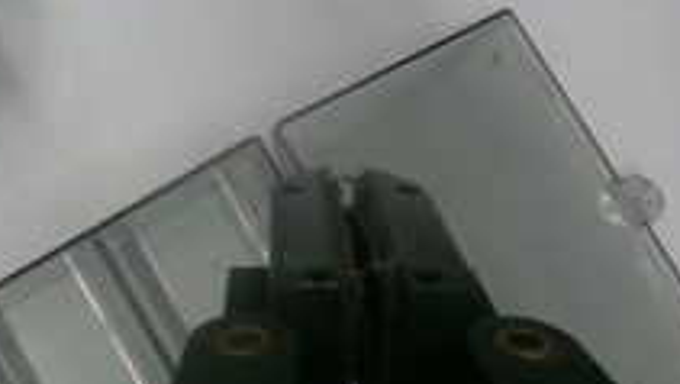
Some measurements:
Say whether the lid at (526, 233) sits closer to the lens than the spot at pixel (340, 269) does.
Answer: No.
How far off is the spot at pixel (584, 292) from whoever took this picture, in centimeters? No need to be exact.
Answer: 28 centimeters.
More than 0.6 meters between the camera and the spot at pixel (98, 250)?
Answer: No.
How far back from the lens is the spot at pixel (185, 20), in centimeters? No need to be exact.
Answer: 27 centimeters.
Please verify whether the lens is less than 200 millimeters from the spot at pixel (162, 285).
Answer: No.
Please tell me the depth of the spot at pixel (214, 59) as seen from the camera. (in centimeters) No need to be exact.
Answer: 27 centimeters.
